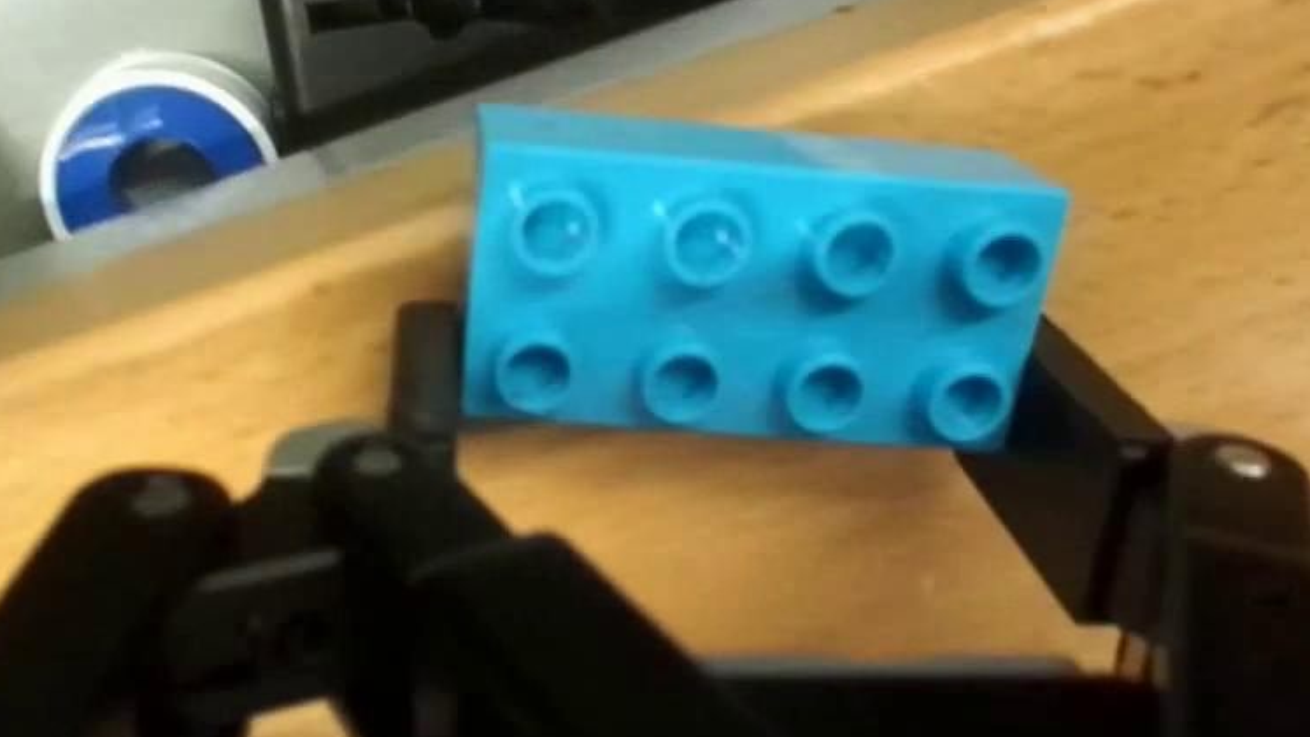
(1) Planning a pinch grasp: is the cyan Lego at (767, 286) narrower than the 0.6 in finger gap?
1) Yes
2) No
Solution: 2
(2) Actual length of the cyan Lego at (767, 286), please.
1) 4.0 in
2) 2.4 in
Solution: 2
